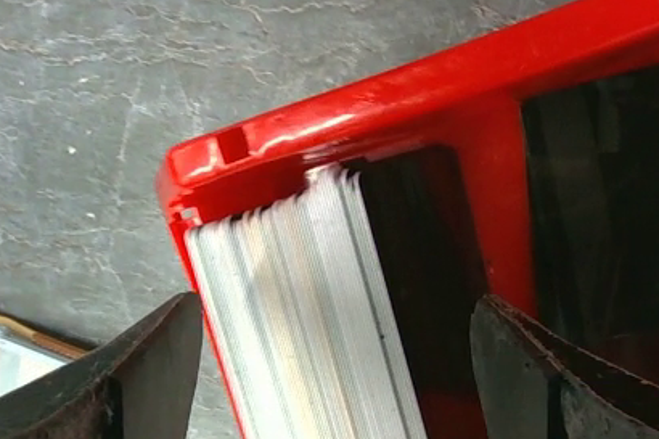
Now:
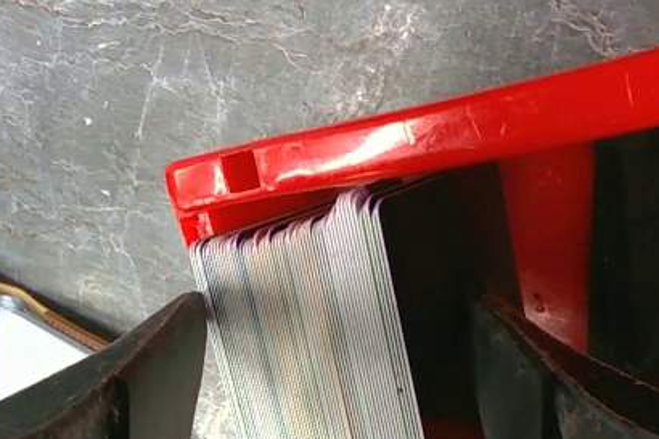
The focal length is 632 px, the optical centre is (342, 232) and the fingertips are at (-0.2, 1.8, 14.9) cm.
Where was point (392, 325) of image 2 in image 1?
[371, 282]
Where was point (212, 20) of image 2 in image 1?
[185, 49]
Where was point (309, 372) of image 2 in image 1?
[300, 336]
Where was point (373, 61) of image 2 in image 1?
[331, 73]
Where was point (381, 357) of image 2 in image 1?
[367, 315]
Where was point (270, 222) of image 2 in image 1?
[257, 204]
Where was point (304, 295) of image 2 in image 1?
[292, 263]
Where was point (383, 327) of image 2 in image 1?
[366, 285]
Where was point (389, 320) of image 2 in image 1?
[372, 279]
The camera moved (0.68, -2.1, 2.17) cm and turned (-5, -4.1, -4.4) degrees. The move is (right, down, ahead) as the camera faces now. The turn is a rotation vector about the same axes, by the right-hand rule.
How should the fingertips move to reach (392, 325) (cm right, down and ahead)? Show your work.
Same point in image 1: (371, 282)
Lens distortion: small
Corrected for the turn = (371, 282) rotated by (5, 4.1, 4.4) degrees = (415, 231)
Disparity in y = 231 - 325 = -94 px
Pixels from centre = 231 - 232 = -1 px
Depth = (focal length * move down - pixels from centre * move ahead) / disparity = (632 * (-2.1) - (-1) * 2.17) / (-94) = (-1327.2 - (-2.17)) / (-94) = -1325.03 / (-94) = 14.1 cm
Right of the camera = (x - centre x) * depth / focal length = (392 - 342) * 14.1 / 632 = 1.1 cm
Down from the camera = (y - centre y) * depth / focal length = (325 - 232) * 14.1 / 632 = 2.1 cm
From the fingertips = (right, down, depth) - fingertips = (1.1, 2.1, 14.1) - (-0.2, 1.8, 14.9) = (1.3, 0.3, -0.8) cm
Would the fingertips close on that exact spot? yes
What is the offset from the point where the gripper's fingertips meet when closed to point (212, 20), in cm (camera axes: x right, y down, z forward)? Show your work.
Same point in image 1: (185, 49)
Lens distortion: small
Corrected for the turn = (185, 49) rotated by (5, 4.1, 4.4) degrees = (245, -19)
Disparity in y = -19 - 20 = -39 px
Pixels from centre = -19 - 232 = -251 px
Depth = (focal length * move down - pixels from centre * move ahead) / disparity = (632 * (-2.1) - (-251) * 2.17) / (-39) = (-1327.2 - (-544.67)) / (-39) = -782.53 / (-39) = 20.1 cm
Right of the camera = (x - centre x) * depth / focal length = (212 - 342) * 20.1 / 632 = -4.1 cm
Down from the camera = (y - centre y) * depth / focal length = (20 - 232) * 20.1 / 632 = -6.7 cm
From the fingertips = (right, down, depth) - fingertips = (-4.1, -6.7, 20.1) - (-0.2, 1.8, 14.9) = (-3.9, -8.5, 5.2) cm
Would the fingertips close on that exact spot? no
